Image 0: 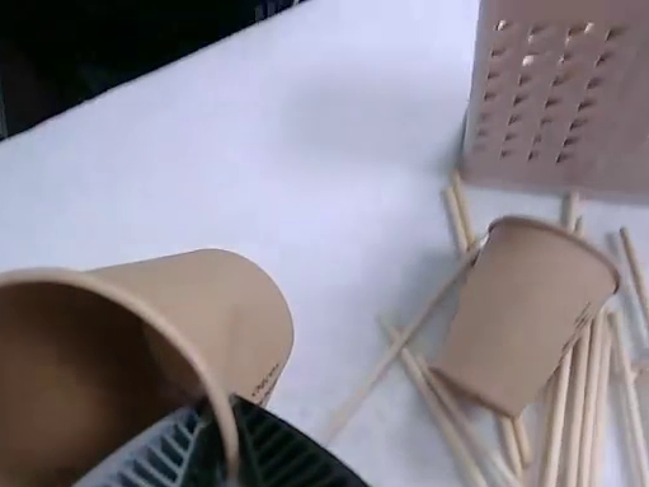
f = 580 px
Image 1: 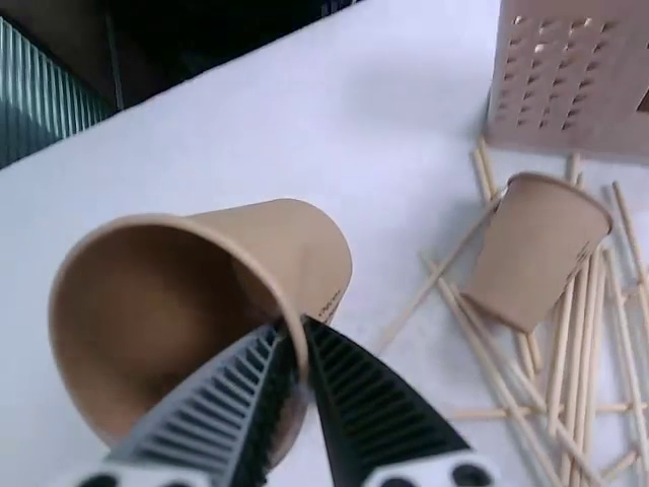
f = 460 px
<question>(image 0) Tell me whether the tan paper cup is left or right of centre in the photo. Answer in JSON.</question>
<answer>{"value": "right"}</answer>
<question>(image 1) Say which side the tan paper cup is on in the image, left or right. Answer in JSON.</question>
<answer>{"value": "right"}</answer>
